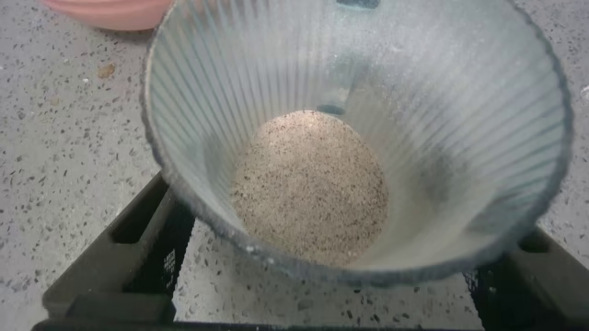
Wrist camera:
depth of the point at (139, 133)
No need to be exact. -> 17 cm.
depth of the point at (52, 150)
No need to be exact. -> 17 cm.
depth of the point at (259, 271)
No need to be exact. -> 14 cm.
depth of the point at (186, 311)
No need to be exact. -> 14 cm.
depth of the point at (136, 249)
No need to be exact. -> 7 cm.
